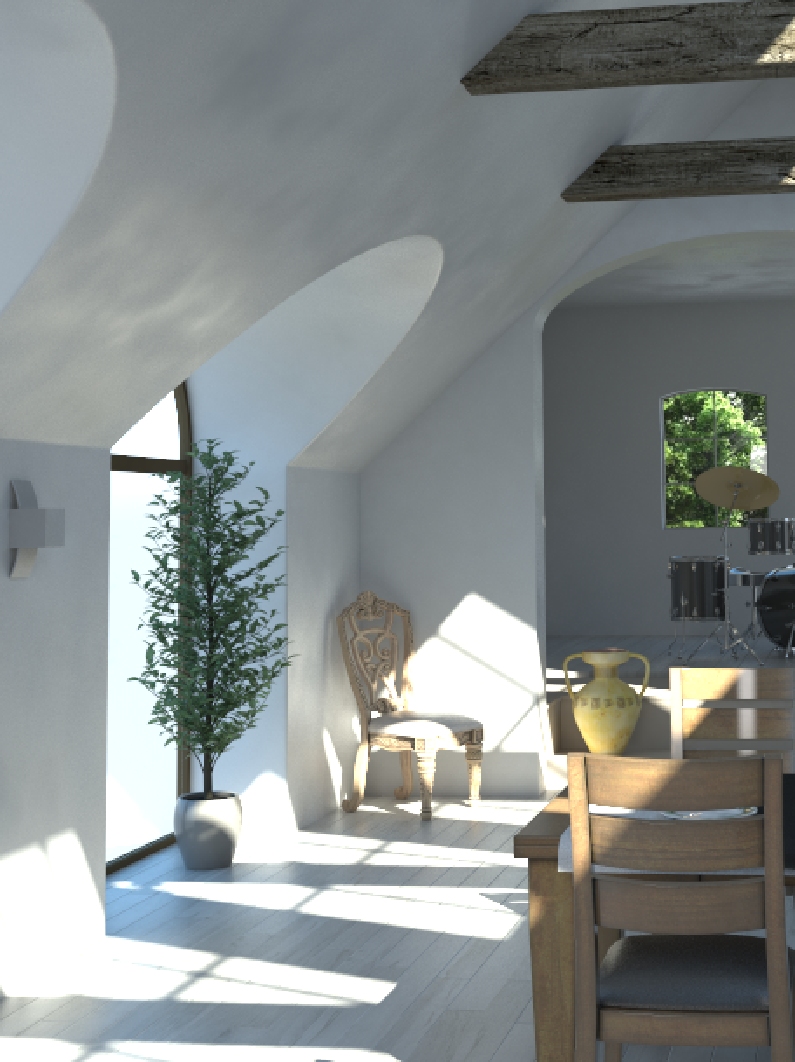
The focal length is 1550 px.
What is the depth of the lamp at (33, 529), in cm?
517.9
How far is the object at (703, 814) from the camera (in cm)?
399.0
